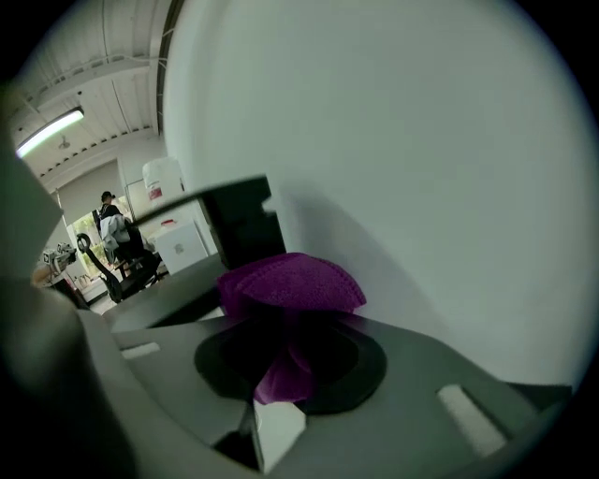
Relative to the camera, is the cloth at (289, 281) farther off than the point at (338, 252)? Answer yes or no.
no
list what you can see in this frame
A gripper with dark fingertips, purple fabric, a pale wall, a white box, a chair, a person and a ceiling light.
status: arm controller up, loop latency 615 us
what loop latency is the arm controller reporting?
615 us
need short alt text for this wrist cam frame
Fisheye view of a gripper in a workspace
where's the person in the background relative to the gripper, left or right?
The person is in the background to the left of the gripper.
